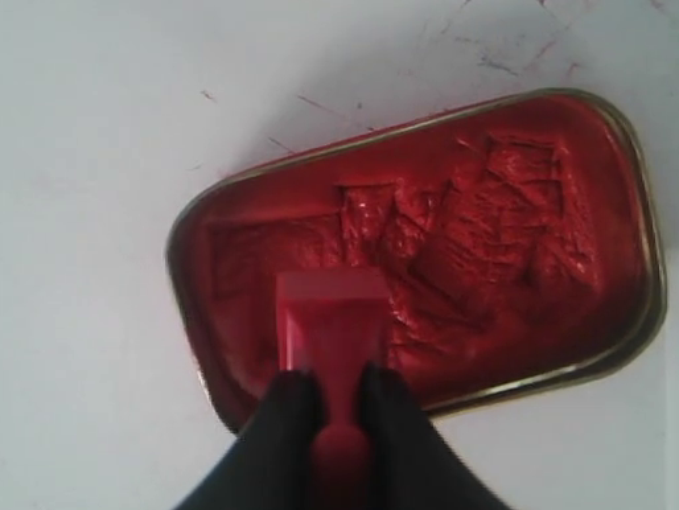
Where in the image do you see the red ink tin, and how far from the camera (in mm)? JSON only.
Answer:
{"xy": [502, 242], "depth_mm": 191}

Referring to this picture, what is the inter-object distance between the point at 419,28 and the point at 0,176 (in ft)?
0.429

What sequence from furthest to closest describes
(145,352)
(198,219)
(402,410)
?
(145,352)
(198,219)
(402,410)

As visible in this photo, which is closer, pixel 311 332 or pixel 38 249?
pixel 311 332

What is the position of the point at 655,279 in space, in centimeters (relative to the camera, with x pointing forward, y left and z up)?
(18.6, -8.9, -0.7)

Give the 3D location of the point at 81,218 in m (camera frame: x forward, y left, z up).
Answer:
(0.195, 0.078, 0.011)

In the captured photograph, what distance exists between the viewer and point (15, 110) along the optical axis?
0.189 meters

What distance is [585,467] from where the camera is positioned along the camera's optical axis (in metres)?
0.215

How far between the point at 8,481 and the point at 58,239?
3.24 inches

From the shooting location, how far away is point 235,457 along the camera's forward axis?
0.086 m

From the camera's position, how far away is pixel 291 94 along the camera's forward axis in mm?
188

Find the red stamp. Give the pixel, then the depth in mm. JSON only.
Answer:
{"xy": [332, 332], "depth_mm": 114}

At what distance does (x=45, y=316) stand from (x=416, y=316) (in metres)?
0.114

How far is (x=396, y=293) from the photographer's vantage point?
190 mm

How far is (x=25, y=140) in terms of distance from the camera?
7.52 inches

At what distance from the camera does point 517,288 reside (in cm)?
19.3

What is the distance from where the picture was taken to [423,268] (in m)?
0.190

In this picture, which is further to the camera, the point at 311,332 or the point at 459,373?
the point at 459,373

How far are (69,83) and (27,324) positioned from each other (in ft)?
0.246
